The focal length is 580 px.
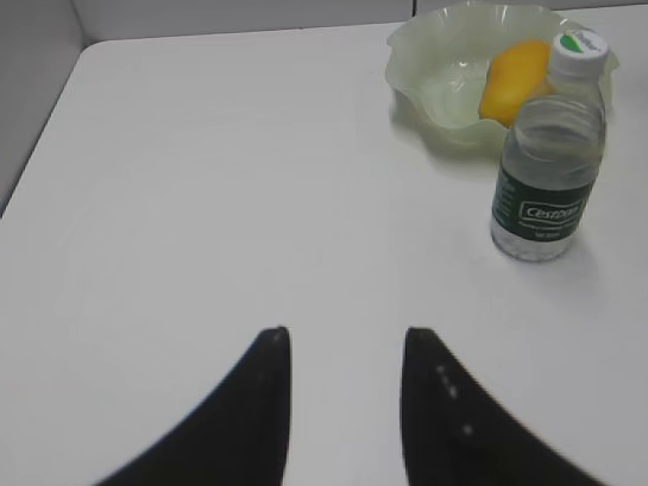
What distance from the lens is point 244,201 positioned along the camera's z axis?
19.64 inches

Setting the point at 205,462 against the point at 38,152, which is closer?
the point at 205,462

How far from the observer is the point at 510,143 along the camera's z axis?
1.257 feet

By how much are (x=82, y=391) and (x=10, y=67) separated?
12.38 inches

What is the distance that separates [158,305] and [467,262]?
0.231 metres

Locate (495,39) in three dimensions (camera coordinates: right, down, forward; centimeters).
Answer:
(17.8, -21.2, 59.9)

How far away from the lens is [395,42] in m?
0.554

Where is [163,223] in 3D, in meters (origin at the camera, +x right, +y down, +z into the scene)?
(-0.133, -0.016, 0.487)

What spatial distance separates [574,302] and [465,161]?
0.532ft

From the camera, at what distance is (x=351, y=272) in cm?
44.1

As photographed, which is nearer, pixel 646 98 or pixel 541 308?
pixel 541 308

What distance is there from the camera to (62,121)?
590mm

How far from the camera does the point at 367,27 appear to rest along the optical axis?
26.79 inches

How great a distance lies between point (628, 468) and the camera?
0.337m

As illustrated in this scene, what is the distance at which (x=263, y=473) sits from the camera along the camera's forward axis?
0.091 m

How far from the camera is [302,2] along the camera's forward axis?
0.665 m

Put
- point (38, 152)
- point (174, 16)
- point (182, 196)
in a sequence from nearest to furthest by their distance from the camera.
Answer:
point (182, 196) → point (38, 152) → point (174, 16)

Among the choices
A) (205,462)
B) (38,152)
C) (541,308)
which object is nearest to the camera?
(205,462)

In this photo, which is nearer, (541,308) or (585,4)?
(541,308)

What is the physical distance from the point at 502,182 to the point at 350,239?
0.125m

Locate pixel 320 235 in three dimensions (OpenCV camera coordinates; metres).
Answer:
(-0.003, -0.006, 0.467)

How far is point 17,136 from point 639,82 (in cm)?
59.8

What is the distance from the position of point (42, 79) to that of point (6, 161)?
113 mm
